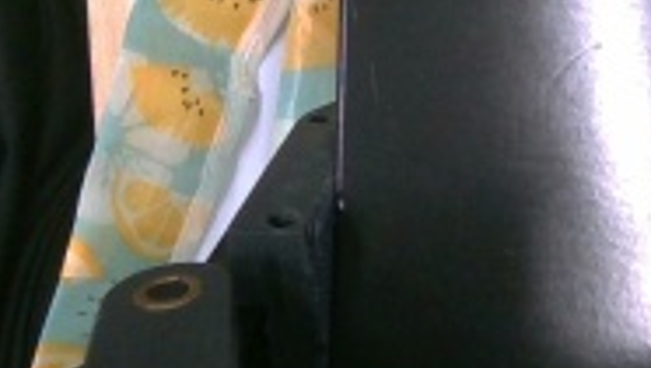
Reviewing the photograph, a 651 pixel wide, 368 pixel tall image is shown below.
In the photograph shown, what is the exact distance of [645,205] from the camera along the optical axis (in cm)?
7.6

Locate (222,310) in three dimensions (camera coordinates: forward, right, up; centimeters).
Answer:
(6.9, -0.8, -1.0)

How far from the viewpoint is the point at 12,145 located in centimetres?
31.3

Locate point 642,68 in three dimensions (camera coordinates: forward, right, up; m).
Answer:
(0.078, 0.034, 0.012)

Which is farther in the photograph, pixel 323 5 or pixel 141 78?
pixel 141 78

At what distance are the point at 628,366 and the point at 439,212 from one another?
2.5 centimetres

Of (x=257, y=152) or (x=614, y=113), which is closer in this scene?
(x=614, y=113)

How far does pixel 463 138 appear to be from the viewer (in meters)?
0.081

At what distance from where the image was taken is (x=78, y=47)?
317 mm

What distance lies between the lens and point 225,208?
224mm

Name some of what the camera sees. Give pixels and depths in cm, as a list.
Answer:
- black box (572,36): 8.0 cm

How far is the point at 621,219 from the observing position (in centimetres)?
7.7

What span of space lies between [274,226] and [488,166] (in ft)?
0.075

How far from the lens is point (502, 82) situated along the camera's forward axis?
0.081 m

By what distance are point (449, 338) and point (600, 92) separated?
0.031 m

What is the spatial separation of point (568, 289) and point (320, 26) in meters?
0.099

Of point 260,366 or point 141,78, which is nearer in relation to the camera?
point 260,366

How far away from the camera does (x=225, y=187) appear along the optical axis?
22.4 cm
